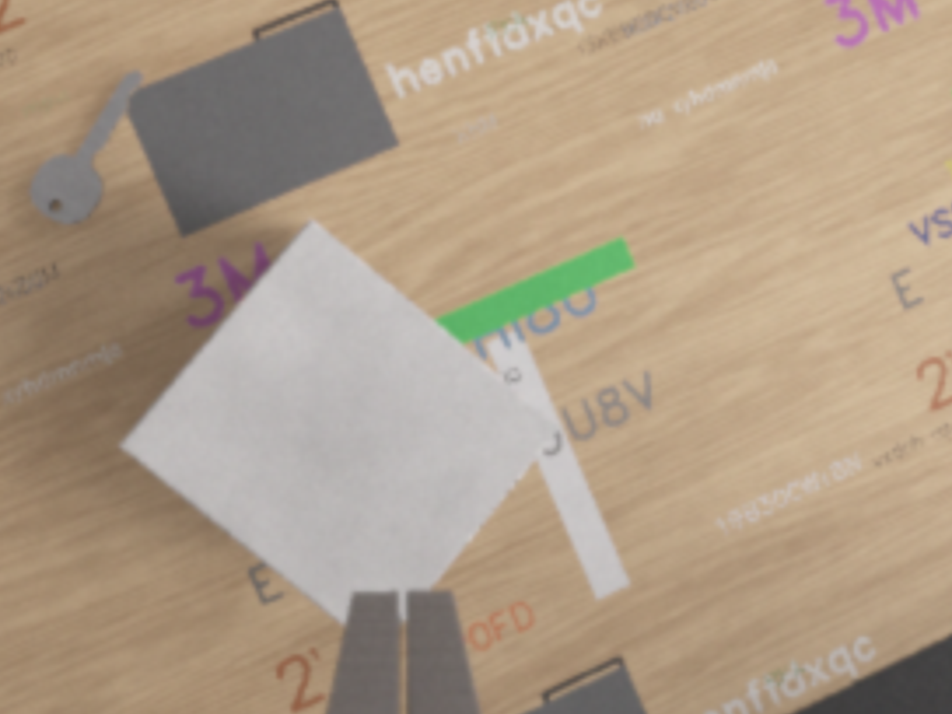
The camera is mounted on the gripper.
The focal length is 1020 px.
Gripper-to-key at column 78, row 169 alignment offset, please. Roughly is fine.

For a straight-on approach to the key at column 78, row 169, shift the end effector 10 cm left and 6 cm up.

How far is the surface at column 649, row 316 from my fingertips? Roughly is fine.

The surface at column 649, row 316 is located 22 cm from the end effector's fingertips.

gripper to the box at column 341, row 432: go left or go right?

With respect to the fingers, the box is located on the left.

Along the gripper's pointing direction, how far is the fingertip plane from the key at column 78, row 169? Roughly is fine.

In the pointing direction, the distance still to close between the jaws and the key at column 78, row 169 is 19 cm.

if the hand moves 20 cm straight ahead, does it still fall short of the box

No.

